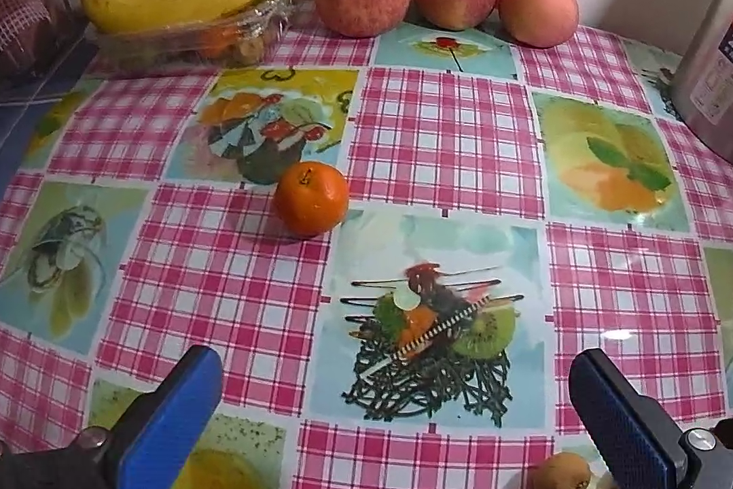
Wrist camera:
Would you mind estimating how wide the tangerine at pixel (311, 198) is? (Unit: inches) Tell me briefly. 1.6 in or so.
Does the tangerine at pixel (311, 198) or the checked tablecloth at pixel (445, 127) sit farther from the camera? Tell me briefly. The more distant is the checked tablecloth.
